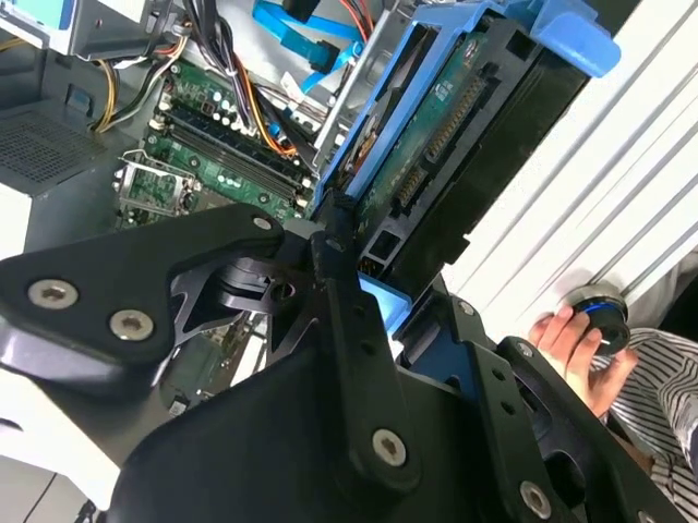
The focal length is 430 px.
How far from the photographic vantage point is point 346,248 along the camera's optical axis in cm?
12.4

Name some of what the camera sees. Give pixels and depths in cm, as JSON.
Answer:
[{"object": "table", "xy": [628, 163], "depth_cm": 40.5}]

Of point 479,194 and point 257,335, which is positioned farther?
point 257,335

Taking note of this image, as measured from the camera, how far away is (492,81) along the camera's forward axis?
10.8 cm

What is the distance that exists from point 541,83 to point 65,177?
0.35 metres

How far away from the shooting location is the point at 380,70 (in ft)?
0.81

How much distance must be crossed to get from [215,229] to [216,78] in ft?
1.10

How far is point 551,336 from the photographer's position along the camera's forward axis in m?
0.47

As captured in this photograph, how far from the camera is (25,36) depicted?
23.4cm

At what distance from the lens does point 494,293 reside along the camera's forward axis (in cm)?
48.9

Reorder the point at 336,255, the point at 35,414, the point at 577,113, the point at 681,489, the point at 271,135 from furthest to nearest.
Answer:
the point at 681,489 → the point at 577,113 → the point at 271,135 → the point at 336,255 → the point at 35,414

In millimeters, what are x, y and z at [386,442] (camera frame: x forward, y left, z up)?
(67, -6, -29)

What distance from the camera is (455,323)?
0.12 metres

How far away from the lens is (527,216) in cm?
44.0

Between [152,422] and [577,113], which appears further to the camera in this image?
[577,113]

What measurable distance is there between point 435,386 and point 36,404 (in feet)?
0.24

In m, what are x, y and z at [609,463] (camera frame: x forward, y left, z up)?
(0.089, -0.055, -0.043)

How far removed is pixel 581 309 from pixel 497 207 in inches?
5.79
